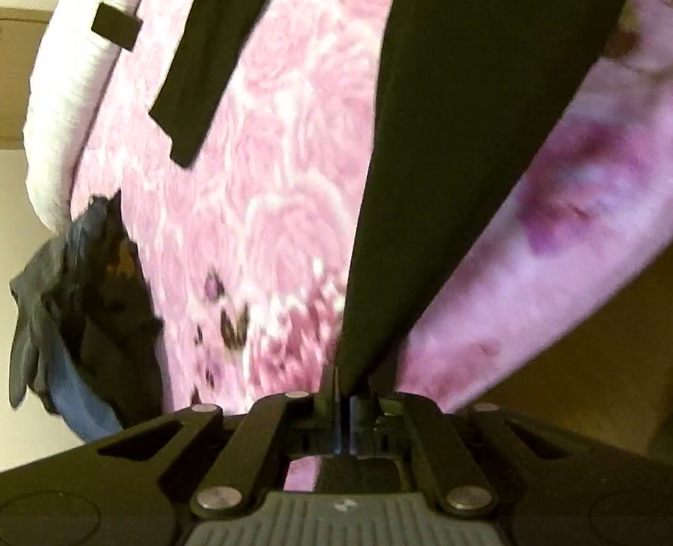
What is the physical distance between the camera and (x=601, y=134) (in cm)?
19.9

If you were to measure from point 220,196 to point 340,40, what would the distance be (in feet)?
0.736

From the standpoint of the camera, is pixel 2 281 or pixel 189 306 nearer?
pixel 189 306

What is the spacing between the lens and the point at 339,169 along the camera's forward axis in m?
0.336

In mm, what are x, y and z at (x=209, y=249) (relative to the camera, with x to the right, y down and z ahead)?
(-151, -28, 494)

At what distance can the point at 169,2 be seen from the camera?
0.606 meters

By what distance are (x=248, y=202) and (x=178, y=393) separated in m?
0.311

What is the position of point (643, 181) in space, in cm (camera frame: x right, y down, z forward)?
(16.7, -5.1, 18.6)

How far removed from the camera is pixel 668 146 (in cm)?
17.2

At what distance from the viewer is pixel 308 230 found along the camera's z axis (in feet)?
1.197

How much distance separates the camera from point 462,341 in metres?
0.271

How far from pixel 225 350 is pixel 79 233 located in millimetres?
432

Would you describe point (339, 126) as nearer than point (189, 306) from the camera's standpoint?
Yes

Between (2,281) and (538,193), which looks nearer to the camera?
(538,193)

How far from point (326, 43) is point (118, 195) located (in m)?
0.608

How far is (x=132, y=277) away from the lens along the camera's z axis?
2.155ft

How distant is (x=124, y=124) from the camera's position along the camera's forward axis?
747 mm
